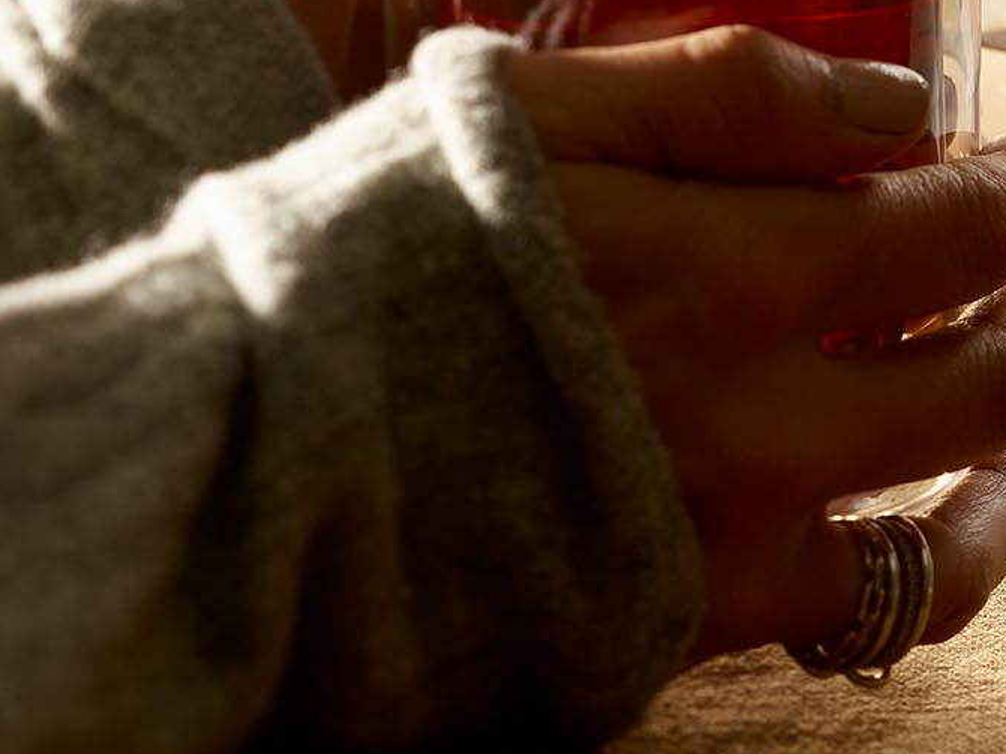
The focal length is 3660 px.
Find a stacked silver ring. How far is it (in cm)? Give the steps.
Position in the image: (879, 603)
Edges: (850, 678), (913, 520)
Size in the image = sqrt((913 - 850)^2 + (678 - 520)^2) = 170 px
Actual size ≈ 2.2 cm
Distance from the camera = focal length * actual size / size in the image = 3660 * 2.2 / 170 = 47.4 cm
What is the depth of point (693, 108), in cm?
44.4
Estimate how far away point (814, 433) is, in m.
0.450
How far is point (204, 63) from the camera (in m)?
0.449
